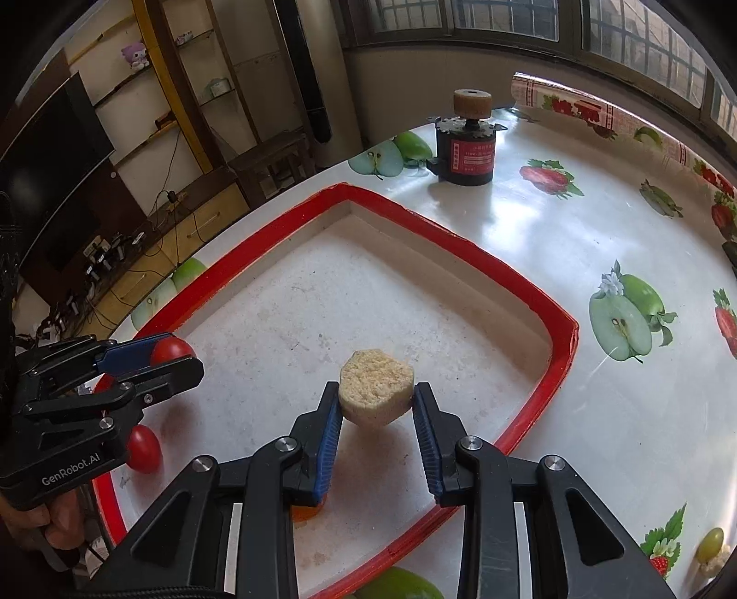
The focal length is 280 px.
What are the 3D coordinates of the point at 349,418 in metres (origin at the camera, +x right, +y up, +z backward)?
(-0.010, -0.041, -0.108)

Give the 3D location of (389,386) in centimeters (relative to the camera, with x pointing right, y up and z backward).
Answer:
(0.5, -2.6, -10.3)

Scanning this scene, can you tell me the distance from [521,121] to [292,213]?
394 millimetres

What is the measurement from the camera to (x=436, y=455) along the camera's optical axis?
7.6 cm

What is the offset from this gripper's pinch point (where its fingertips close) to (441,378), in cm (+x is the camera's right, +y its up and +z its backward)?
(3.3, 0.4, -1.5)

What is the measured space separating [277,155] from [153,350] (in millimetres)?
1341

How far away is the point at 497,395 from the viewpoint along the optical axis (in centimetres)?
13.4

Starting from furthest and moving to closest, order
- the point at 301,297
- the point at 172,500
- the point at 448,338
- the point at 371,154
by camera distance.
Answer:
the point at 371,154
the point at 301,297
the point at 448,338
the point at 172,500

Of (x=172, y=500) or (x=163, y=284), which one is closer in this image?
(x=172, y=500)

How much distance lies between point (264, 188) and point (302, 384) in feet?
5.584

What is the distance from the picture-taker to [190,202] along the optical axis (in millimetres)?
1310

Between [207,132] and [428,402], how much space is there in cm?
198.8

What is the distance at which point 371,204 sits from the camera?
0.665 feet

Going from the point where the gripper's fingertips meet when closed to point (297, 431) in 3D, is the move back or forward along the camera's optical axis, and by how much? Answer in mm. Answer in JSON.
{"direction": "back", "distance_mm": 42}

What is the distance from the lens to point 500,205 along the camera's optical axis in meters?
0.220

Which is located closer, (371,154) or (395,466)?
(395,466)

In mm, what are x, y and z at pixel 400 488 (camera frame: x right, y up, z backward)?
(11, -82, -117)

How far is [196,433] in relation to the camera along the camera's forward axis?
14.3 cm

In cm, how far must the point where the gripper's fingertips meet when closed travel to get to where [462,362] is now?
5.1

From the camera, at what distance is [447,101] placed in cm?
114.4

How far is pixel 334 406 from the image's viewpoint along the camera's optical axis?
101 mm

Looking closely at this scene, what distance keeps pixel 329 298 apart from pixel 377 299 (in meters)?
0.032

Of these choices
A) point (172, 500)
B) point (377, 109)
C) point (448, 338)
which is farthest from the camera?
point (377, 109)

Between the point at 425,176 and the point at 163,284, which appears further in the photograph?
the point at 425,176

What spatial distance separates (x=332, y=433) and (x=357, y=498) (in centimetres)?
5.4

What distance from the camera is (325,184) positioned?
0.241 m

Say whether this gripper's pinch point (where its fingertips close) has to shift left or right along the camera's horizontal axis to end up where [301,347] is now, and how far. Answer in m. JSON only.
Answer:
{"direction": "left", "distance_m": 0.046}
